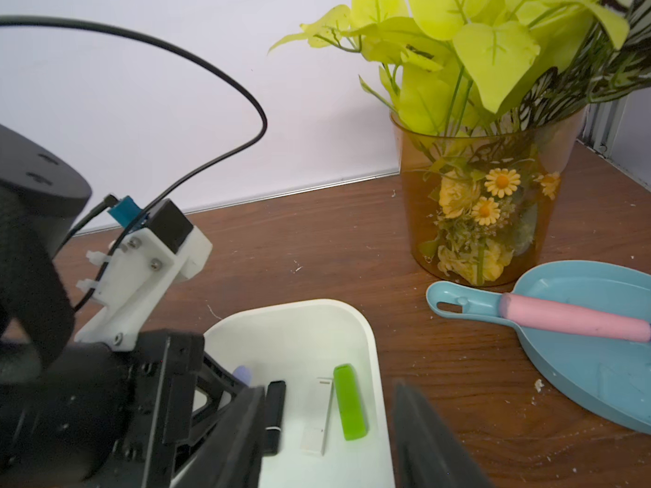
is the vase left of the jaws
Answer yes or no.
No.
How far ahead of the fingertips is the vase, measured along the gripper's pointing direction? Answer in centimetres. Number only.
20.0
